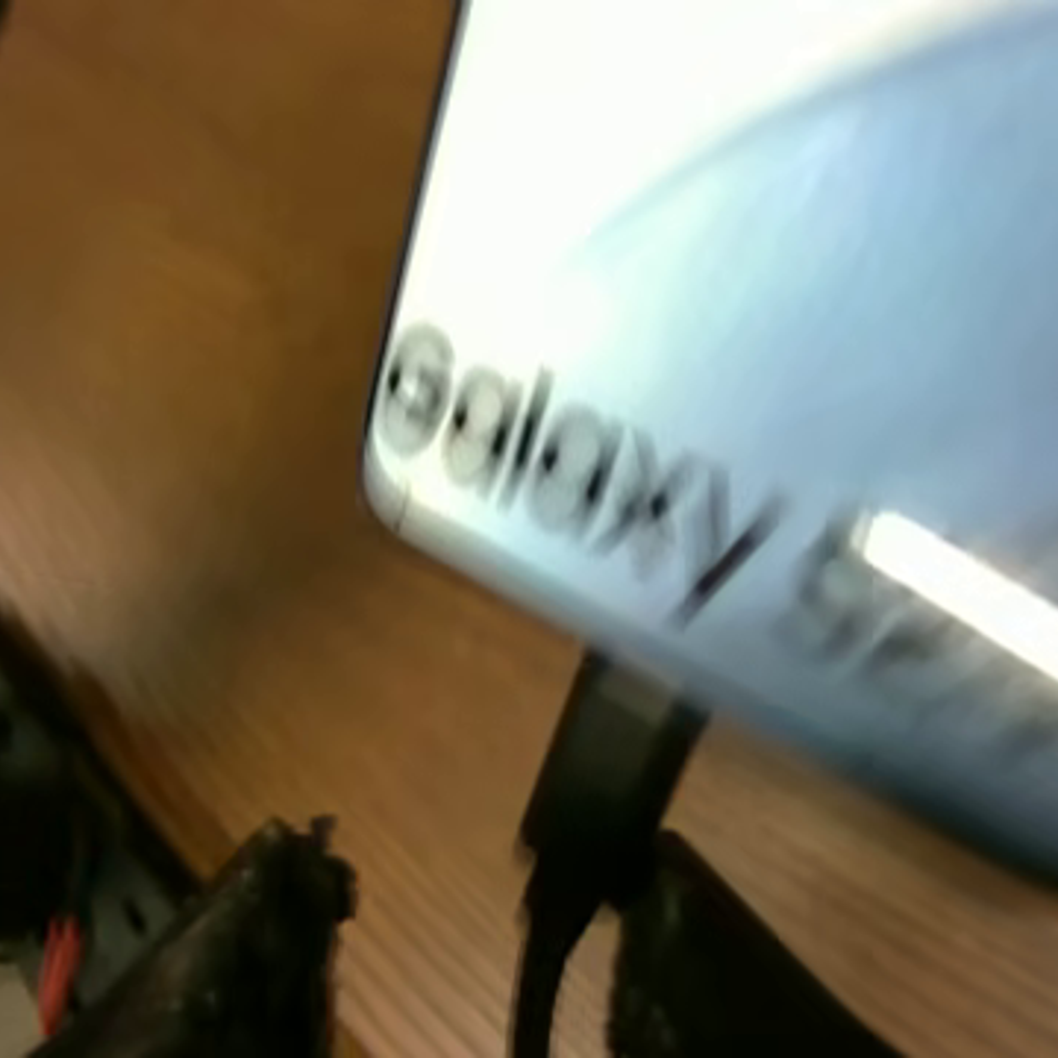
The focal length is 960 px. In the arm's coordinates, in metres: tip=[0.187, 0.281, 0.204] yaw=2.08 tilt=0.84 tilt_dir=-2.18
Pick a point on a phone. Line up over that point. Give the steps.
Phone: pixel (912, 351)
Where the gripper would land: (802, 843)
Gap right in the image ≈ 0.045 m
Gap up in the image ≈ 0.036 m
Image right, in the arm's axes = (cos(yaw), sin(yaw)) = (cos(2.08), sin(2.08)) = (-0.487, 0.873)
Image up, in the arm's axes = (-sin(yaw), cos(yaw)) = (-0.873, -0.487)
Move = gap right × image right + gap up × image up = 0.045 × (-0.487, 0.873) + 0.036 × (-0.873, -0.487) = (-0.053, 0.022) m
New position = tip + move = (0.187, 0.281) + (-0.053, 0.022) = (0.134, 0.303) m
Distance to move = √((-0.053)² + 0.022²) = 0.057 m
Lined up before the move (within 0.02 m)? 0.057 ≥ 0.02, so no
